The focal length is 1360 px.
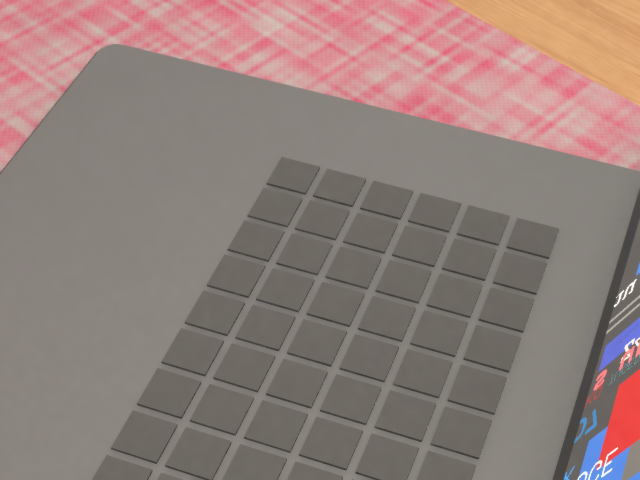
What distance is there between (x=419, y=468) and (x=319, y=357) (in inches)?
2.15

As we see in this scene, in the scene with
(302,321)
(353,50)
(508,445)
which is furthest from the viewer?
(353,50)

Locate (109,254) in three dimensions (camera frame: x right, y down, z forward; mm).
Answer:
(-77, 5, 495)

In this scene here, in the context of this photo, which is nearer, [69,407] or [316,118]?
[69,407]

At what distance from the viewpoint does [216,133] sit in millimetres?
543

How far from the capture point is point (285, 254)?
49.5 centimetres

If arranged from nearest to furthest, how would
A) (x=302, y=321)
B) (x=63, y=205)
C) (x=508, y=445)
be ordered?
(x=508, y=445) < (x=302, y=321) < (x=63, y=205)

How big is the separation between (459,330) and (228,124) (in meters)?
0.139

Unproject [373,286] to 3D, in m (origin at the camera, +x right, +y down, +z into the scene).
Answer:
(0.019, 0.017, 0.486)

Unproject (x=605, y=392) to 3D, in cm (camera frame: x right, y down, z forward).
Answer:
(9.0, 4.8, 42.8)

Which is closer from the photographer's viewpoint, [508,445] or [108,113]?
[508,445]

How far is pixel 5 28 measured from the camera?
2.003 ft

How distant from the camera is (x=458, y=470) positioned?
42.9 cm

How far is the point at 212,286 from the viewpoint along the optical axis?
484 millimetres

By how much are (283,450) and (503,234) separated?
0.127 meters

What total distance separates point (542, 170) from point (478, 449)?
5.46 inches

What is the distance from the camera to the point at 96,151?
53.5 centimetres

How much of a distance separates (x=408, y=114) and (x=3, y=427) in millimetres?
211

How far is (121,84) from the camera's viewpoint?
1.852 feet

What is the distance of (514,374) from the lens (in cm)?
45.8

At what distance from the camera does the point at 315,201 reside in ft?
1.690

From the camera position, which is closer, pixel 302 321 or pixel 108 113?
pixel 302 321
